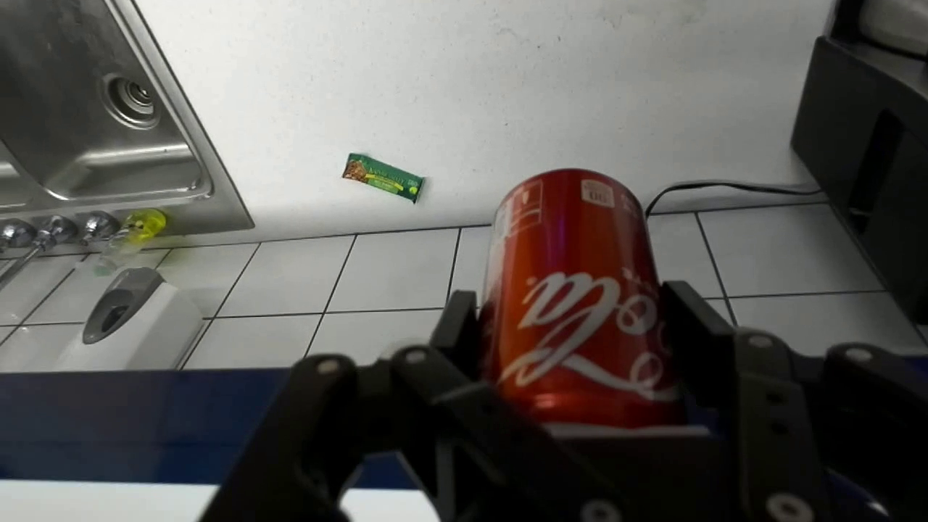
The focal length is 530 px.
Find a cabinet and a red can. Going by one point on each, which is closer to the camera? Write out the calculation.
Cabinet: at (130, 425), depth ≈ 30.5 cm
Red can: at (568, 246), depth ≈ 15.1 cm
Comparison: 15.1 < 30.5
Answer: red can
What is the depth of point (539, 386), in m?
0.123
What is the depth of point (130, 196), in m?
1.013
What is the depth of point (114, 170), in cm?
107.0
